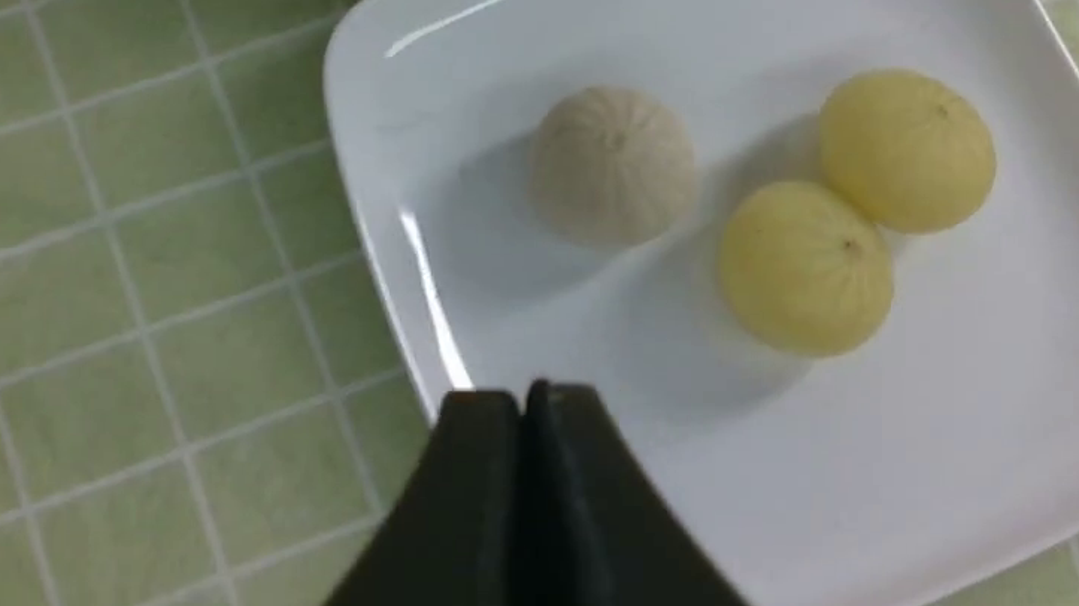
Query: How far away from the viewer does the plate sit? Tell me briefly.
Result: About 441 mm from the camera.
Query: Width across one of the yellow buns, please. Tell me briefly.
Result: Close to 55 mm.
Query: Does the off-white bun surpass 100 mm in width? Yes or no?
Result: No.
Query: Give me the range from the camera to the off-white bun. Tell me briefly.
Result: Depth: 409 mm.
